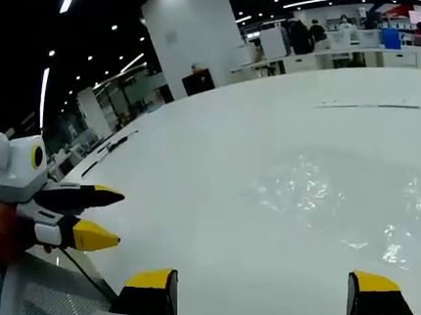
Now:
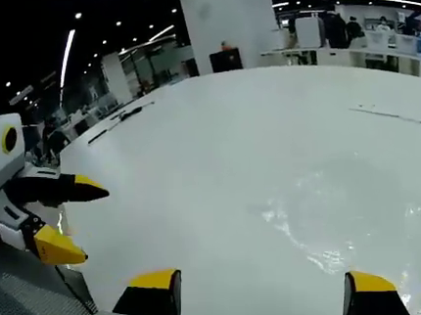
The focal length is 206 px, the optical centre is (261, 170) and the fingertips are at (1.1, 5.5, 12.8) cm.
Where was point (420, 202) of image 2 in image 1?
[391, 173]
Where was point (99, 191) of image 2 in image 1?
[116, 195]
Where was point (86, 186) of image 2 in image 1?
[105, 192]
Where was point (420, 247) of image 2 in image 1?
[395, 211]
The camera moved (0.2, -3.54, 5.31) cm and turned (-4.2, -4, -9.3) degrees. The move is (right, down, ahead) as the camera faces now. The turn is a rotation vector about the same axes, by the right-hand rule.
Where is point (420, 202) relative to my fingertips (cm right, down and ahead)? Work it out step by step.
Same point in image 1: (391, 173)
Lens distortion: too large to triangulate
Depth by eye ≈ 19.9 cm
Right of the camera ≈ 19.8 cm
Down from the camera ≈ 4.0 cm
Offset = (right, down, depth) − fingertips = (19.8, 4.0, 19.9) − (1.1, 5.5, 12.8) = (18.7, -1.5, 7.1) cm
Between the fingers? no
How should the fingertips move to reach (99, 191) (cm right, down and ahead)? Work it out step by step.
Same point in image 1: (116, 195)
Lens distortion: too large to triangulate
Depth by eye ≈ 19.4 cm
Right of the camera ≈ -19.9 cm
Down from the camera ≈ 2.6 cm
Offset = (right, down, depth) − fingertips = (-19.9, 2.6, 19.4) − (1.1, 5.5, 12.8) = (-21.0, -2.9, 6.6) cm
Between the fingers? no
